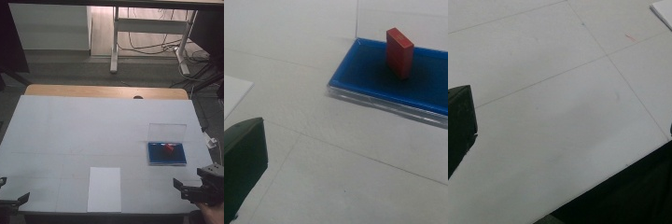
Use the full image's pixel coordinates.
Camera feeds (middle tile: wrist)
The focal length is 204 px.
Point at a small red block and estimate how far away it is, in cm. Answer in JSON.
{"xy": [399, 52], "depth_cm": 19.1}
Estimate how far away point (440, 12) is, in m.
0.238
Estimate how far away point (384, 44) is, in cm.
24.7
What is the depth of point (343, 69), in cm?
23.5
